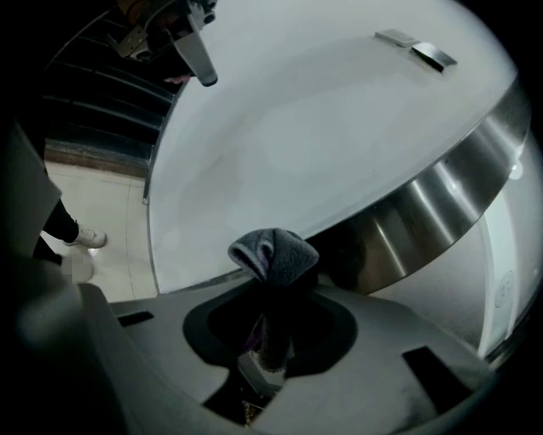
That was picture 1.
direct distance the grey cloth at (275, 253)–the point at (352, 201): 12 cm
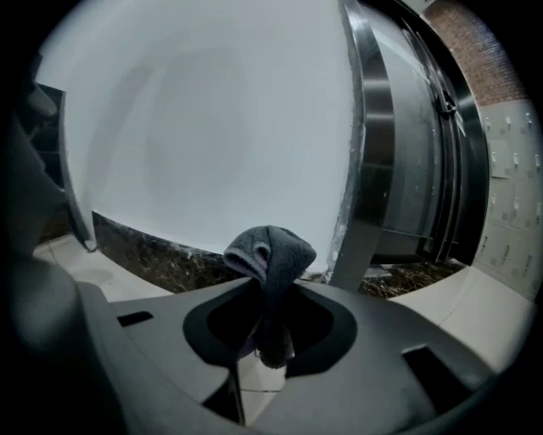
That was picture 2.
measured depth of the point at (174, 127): 16 cm
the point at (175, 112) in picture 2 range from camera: 16 cm
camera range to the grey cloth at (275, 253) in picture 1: 10 cm
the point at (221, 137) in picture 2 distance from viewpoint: 17 cm
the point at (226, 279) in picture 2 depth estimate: 18 cm
